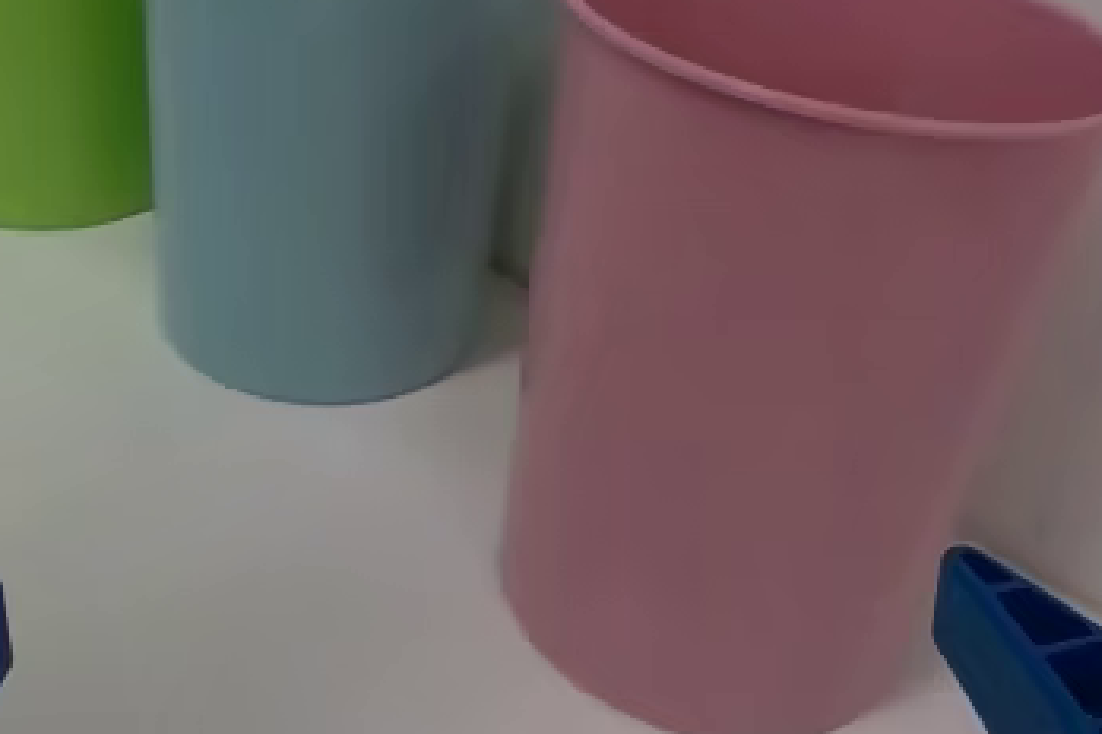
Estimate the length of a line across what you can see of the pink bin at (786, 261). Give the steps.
True span ≈ 13.9 cm
Edges: (533, 316), (1012, 361)
Span in pixels = sqrt((1012 - 533)^2 + (361 - 316)^2) = 481 px
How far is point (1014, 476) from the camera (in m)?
0.479
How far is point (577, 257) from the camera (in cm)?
36.0
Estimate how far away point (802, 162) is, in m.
0.299
